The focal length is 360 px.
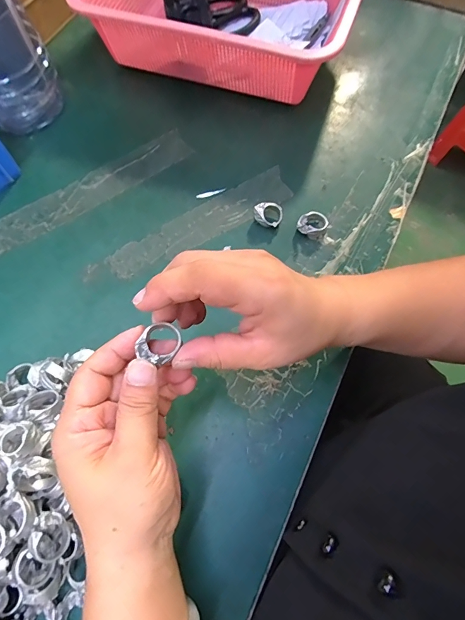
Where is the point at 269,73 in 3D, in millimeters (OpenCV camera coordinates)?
(40, -254, 391)

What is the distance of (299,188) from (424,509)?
1.017 ft

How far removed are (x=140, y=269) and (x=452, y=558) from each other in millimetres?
305

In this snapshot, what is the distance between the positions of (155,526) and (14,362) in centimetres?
20.9

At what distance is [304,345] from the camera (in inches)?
8.60

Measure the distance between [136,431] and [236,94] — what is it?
1.323 ft

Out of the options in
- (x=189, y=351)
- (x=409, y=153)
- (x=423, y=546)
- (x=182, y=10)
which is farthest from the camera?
(x=182, y=10)

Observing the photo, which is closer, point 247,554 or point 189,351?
point 189,351

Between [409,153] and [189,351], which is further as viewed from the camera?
[409,153]

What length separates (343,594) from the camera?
174 millimetres

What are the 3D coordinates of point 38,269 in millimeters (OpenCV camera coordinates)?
(-188, -39, 352)

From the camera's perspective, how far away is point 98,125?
1.391 ft

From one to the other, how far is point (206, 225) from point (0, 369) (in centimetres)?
23.0

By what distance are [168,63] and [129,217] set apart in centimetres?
19.4

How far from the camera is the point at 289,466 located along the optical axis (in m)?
0.29

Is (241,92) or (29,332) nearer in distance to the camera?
(29,332)

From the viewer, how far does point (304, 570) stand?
204 millimetres

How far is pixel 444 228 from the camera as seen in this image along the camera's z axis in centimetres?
119.0

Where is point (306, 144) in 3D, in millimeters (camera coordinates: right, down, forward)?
(83, -186, 409)

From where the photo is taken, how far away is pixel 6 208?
14.91 inches

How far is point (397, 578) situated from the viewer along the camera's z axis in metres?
0.16

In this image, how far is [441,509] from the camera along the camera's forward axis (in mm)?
169

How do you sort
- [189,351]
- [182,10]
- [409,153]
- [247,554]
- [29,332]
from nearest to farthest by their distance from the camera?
[189,351] → [247,554] → [29,332] → [409,153] → [182,10]
